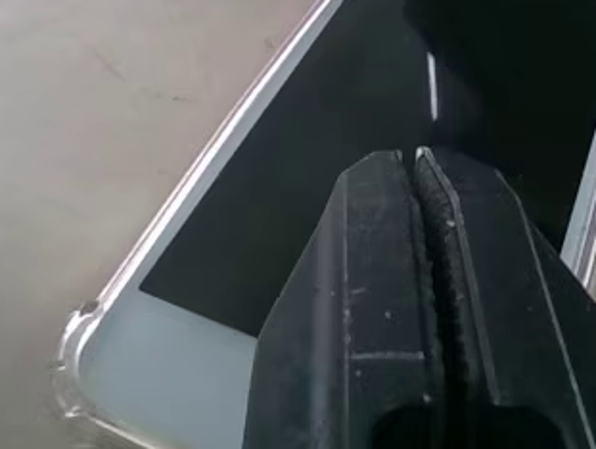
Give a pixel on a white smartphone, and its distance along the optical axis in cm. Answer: (361,125), 12 cm
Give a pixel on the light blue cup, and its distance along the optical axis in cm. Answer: No light blue cup in view
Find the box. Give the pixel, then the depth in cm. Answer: Not visible
